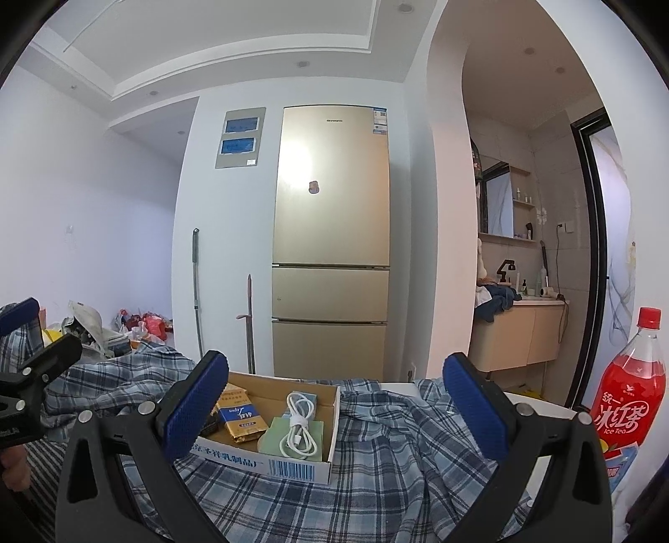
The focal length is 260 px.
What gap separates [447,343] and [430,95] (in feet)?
4.60

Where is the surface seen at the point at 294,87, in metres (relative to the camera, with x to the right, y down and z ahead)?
(-0.305, -1.485, 1.571)

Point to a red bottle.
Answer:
[631, 393]

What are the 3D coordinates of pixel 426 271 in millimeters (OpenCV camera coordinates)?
(507, -42, 1343)

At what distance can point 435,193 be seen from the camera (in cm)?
120.3

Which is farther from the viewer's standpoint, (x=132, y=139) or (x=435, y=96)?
(x=132, y=139)

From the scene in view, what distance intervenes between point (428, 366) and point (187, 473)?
1.25 m

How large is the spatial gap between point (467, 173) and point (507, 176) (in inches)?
31.19

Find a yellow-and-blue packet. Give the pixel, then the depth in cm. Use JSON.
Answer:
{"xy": [241, 418], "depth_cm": 29.2}

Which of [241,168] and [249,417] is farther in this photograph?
[241,168]

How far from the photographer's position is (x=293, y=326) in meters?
1.13

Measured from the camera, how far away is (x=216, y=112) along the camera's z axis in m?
1.58

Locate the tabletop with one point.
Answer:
[540, 407]

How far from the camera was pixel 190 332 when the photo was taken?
1.67m

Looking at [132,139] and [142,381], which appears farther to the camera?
[132,139]

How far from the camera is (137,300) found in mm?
2558

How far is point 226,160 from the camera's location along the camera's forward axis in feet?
5.25

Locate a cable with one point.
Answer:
[299,426]

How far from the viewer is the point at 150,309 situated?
2779 mm

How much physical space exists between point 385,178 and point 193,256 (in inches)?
53.92

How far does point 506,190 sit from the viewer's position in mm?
1581
